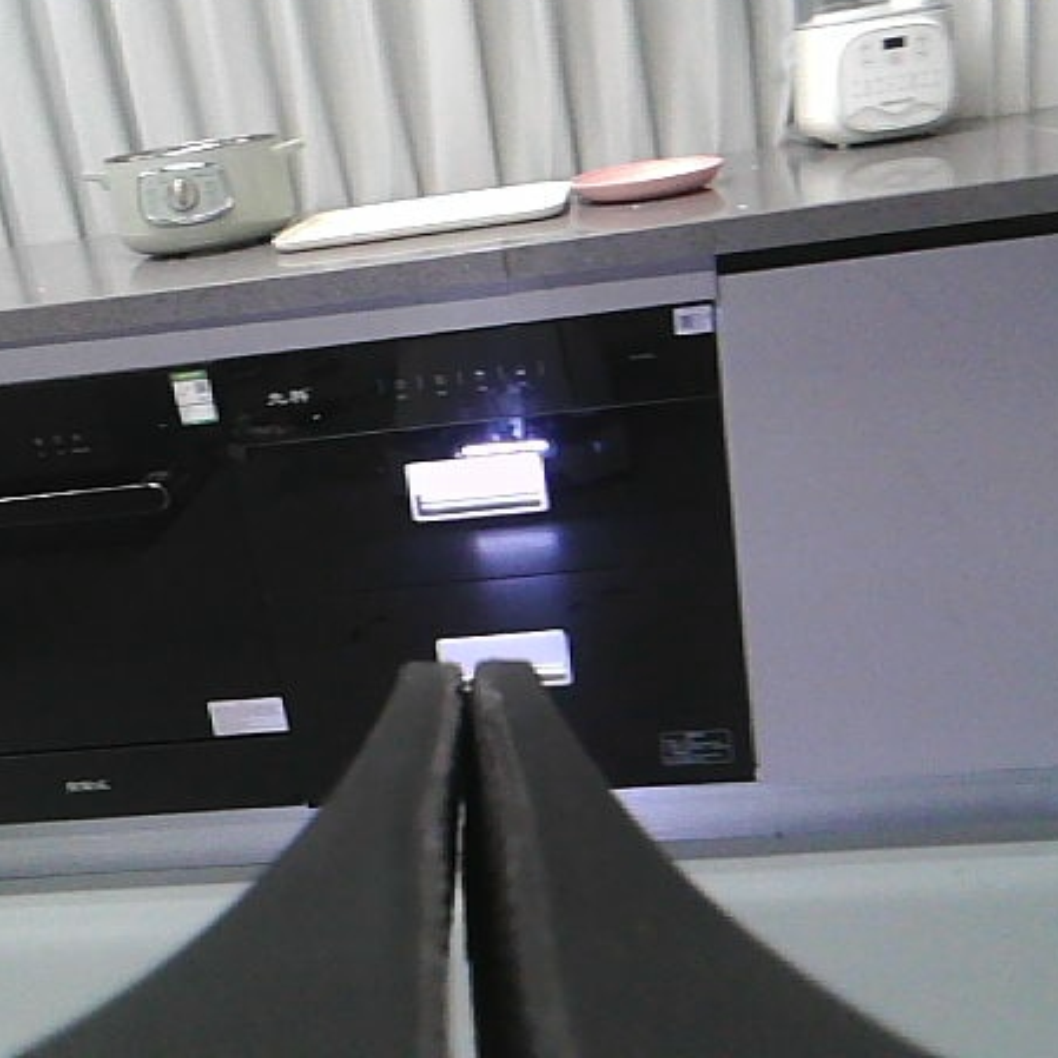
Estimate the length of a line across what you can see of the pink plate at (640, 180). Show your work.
Physical size ≈ 17.6 cm
Opposite edges: (576, 191), (718, 168)
Apparent size = √((718 - 576)² + (191 - 168)²) = 144 px
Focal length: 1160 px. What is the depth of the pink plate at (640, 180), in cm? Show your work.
Distance = focal length · physical size / apparent size = 1160 · 17.6 / 144 = 141.8 cm
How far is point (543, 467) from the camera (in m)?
1.376
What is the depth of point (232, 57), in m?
1.849
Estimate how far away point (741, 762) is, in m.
1.490
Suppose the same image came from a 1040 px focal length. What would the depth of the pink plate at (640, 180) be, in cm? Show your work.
Distance = focal length · physical size / apparent size = 1040 · 17.6 / 144 = 127.1 cm
